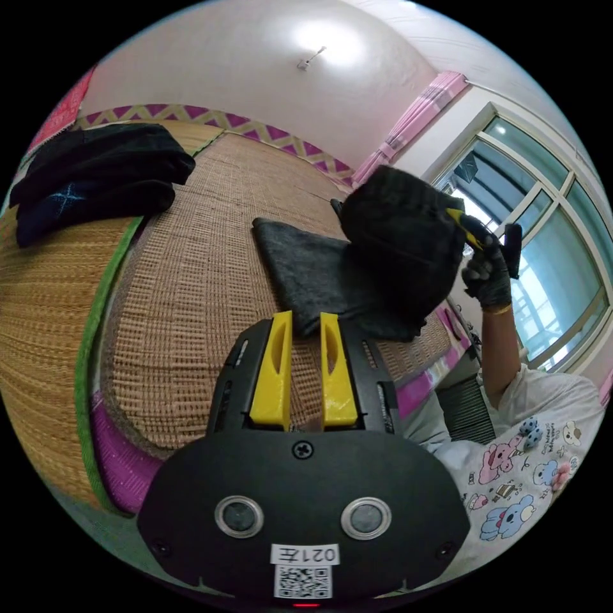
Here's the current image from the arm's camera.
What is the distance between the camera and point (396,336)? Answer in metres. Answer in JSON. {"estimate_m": 0.43}
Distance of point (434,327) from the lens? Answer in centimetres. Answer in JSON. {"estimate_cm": 71}
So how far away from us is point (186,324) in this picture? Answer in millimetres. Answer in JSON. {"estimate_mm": 206}
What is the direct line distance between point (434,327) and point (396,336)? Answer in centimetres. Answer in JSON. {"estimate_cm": 45}
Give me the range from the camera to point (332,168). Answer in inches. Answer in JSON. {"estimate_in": 78}
